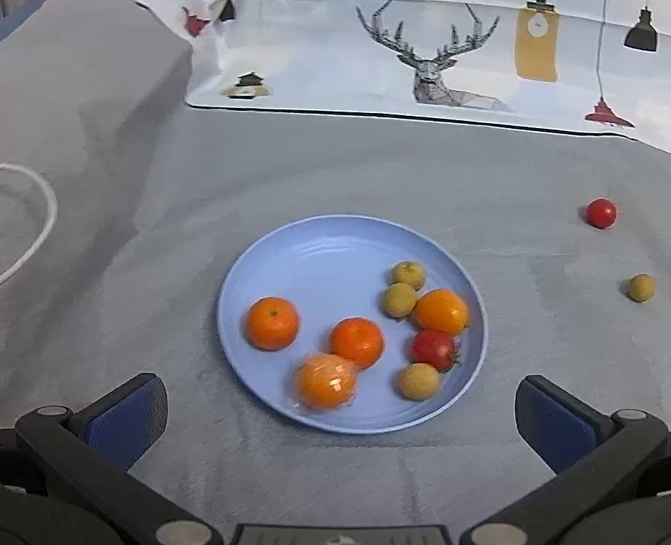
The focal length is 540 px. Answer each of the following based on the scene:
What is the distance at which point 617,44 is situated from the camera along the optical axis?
0.642 metres

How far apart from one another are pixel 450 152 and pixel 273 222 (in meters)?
0.219

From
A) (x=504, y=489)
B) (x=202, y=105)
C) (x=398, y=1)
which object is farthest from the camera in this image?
(x=398, y=1)

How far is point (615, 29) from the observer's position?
63.1 cm

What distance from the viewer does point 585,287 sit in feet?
1.474

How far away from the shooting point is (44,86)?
13.73 inches

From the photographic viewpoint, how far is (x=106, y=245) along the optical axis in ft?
1.304

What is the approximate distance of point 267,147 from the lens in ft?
1.813

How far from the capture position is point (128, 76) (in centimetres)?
42.8

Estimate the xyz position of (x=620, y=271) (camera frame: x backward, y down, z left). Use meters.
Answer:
(-0.464, 0.001, -0.273)

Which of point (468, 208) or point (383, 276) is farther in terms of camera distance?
point (468, 208)

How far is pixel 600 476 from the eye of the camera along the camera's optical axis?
0.073 metres

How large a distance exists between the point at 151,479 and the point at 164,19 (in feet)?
1.468

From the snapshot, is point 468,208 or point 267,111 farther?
point 267,111

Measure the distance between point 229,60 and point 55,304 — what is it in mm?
464

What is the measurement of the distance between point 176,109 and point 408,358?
358mm

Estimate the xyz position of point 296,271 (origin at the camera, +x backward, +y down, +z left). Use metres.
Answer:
(-0.432, -0.001, 0.031)

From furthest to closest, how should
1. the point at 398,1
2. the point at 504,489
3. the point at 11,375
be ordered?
the point at 398,1 > the point at 504,489 > the point at 11,375

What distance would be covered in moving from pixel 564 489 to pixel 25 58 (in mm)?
451

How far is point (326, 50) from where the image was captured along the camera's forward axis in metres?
0.680

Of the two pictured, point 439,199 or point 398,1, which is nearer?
point 439,199

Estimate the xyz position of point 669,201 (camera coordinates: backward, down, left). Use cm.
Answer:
(-53.7, -7.9, -39.1)

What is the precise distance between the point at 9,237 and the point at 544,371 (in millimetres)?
385
